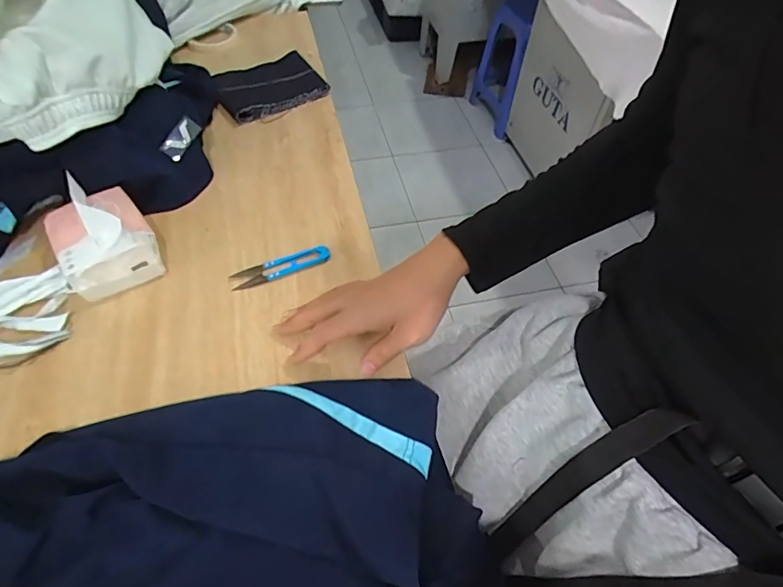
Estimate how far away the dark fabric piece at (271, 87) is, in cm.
76.5
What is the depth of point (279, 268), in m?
0.547
